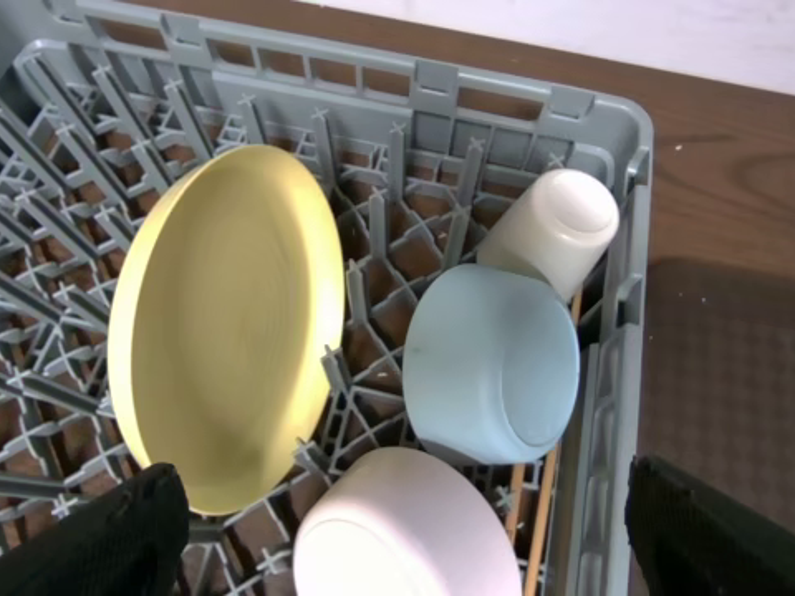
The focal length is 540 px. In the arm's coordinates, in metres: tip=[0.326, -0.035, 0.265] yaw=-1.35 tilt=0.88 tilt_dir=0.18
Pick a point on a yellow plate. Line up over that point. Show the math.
Yellow plate: at (227, 305)
Where the gripper would land: (376, 520)
Offset right in the picture ≈ -0.081 m
Offset up in the picture ≈ 0.104 m
Picture right, in the arm's axes = (cos(yaw), sin(yaw)) = (cos(-1.35), sin(-1.35)) = (0.219, -0.976)
Picture up, in the arm's axes = (-sin(yaw), cos(yaw)) = (0.976, 0.219)
Move = offset right × picture right + offset up × picture up = -0.081 × (0.219, -0.976) + 0.104 × (0.976, 0.219) = (0.084, 0.102) m
Target = tip + move = (0.326, -0.035) + (0.084, 0.102) = (0.410, 0.067) m
Length of the move = √(0.084² + 0.102²) = 0.132 m
Lined up before moving (within 0.02 m)? 0.132 ≥ 0.02, so no
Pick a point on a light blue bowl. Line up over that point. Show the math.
Light blue bowl: at (492, 348)
Where the gripper would land: (376, 520)
Offset right in the picture ≈ 0.054 m
Offset up in the picture ≈ 0.078 m
Picture right, in the arm's axes = (cos(yaw), sin(yaw)) = (cos(-1.35), sin(-1.35)) = (0.219, -0.976)
Picture up, in the arm's axes = (-sin(yaw), cos(yaw)) = (0.976, 0.219)
Move = offset right × picture right + offset up × picture up = 0.054 × (0.219, -0.976) + 0.078 × (0.976, 0.219) = (0.088, -0.036) m
Target = tip + move = (0.326, -0.035) + (0.088, -0.036) = (0.414, -0.071) m
Length of the move = √(0.088² + (-0.036)²) = 0.095 m
Lined up before moving (within 0.02 m)? 0.095 ≥ 0.02, so no
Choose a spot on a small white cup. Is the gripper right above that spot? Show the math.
Small white cup: at (549, 239)
Where the gripper would land: (376, 520)
Offset right in the picture ≈ 0.099 m
Offset up in the picture ≈ 0.157 m
Picture right, in the arm's axes = (cos(yaw), sin(yaw)) = (cos(-1.35), sin(-1.35)) = (0.219, -0.976)
Picture up, in the arm's axes = (-sin(yaw), cos(yaw)) = (0.976, 0.219)
Move = offset right × picture right + offset up × picture up = 0.099 × (0.219, -0.976) + 0.157 × (0.976, 0.219) = (0.175, -0.062) m
Target = tip + move = (0.326, -0.035) + (0.175, -0.062) = (0.501, -0.097) m
Length of the move = √(0.175² + (-0.062)²) = 0.186 m
Lined up (within 0.02 m)? 0.186 ≥ 0.02, so no
